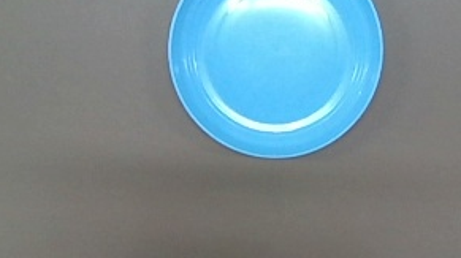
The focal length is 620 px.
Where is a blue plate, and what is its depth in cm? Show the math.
Position in the image: (276, 41)
Edges: (170, 49), (382, 49)
Apparent span = 382 - 170 = 212 px
Physical span: about 19.6 cm
Depth = focal length * physical span / apparent span = 620 * 19.6 / 212 = 57.3 cm
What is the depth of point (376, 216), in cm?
62.2
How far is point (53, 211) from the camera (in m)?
0.619
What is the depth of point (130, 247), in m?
0.627
